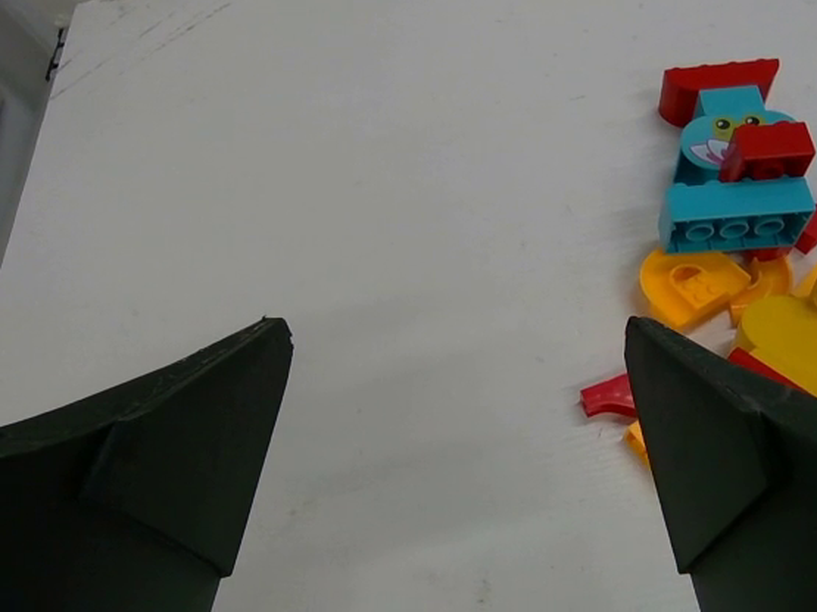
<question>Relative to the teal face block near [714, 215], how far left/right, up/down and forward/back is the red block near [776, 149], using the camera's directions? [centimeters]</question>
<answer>right 2.6 cm, then up 2.9 cm, then back 0.6 cm</answer>
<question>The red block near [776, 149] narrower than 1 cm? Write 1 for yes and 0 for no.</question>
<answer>0</answer>
